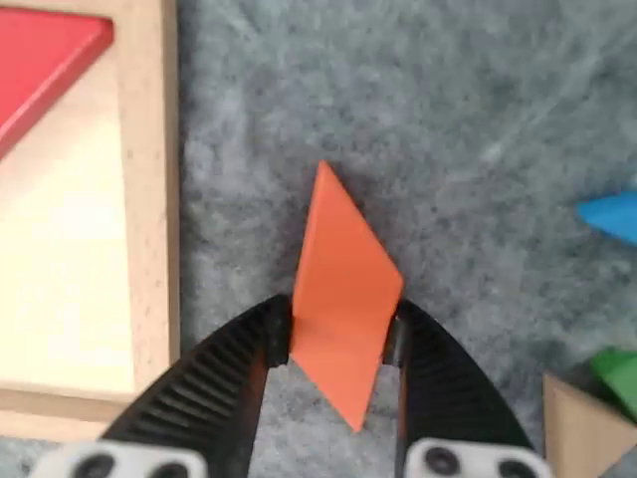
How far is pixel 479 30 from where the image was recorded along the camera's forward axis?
0.094 metres

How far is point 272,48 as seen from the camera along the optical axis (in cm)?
9.8

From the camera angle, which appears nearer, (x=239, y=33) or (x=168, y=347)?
(x=239, y=33)

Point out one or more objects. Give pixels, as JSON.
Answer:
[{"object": "orange parallelogram", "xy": [343, 295]}]

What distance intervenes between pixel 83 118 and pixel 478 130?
9.1 cm

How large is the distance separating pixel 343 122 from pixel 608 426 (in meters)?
0.111

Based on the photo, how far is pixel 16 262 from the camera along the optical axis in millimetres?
121

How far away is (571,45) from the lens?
0.308 feet

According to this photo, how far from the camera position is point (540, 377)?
0.128 meters

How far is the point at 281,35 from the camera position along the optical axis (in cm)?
9.7

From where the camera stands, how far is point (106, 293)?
0.123m

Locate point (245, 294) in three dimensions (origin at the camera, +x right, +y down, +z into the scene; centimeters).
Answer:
(-1.9, 1.6, 12.3)

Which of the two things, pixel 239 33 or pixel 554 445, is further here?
pixel 554 445

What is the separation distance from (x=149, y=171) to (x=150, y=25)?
31 mm

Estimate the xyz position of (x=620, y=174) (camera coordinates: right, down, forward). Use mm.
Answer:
(70, -14, 104)

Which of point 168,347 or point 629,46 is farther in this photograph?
point 168,347

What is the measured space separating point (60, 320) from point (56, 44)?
0.241 ft

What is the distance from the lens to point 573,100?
0.098m
